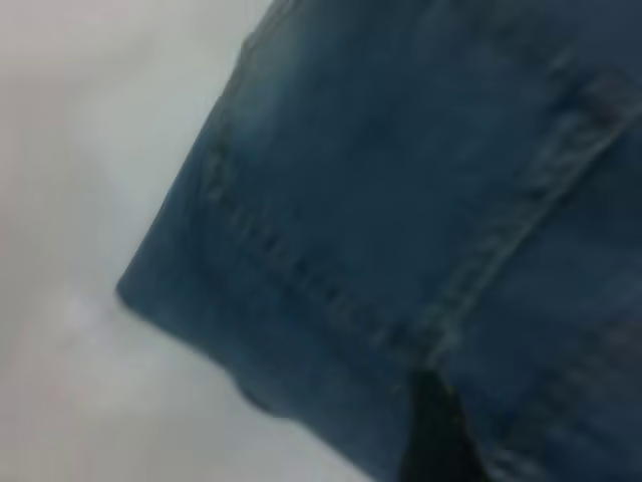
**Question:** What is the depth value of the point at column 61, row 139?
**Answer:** Its depth is about 33.7 cm.

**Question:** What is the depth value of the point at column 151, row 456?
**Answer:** Its depth is about 31.7 cm.

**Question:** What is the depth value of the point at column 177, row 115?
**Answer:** Its depth is about 31.0 cm.

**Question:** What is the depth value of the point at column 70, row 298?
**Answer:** Its depth is about 33.5 cm.

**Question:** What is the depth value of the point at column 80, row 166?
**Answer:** Its depth is about 33.2 cm.

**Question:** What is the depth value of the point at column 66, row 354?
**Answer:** Its depth is about 33.6 cm.

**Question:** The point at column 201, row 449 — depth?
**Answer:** It's roughly 30.6 cm from the lens.

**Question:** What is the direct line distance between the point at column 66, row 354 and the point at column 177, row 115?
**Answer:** 14.4 cm

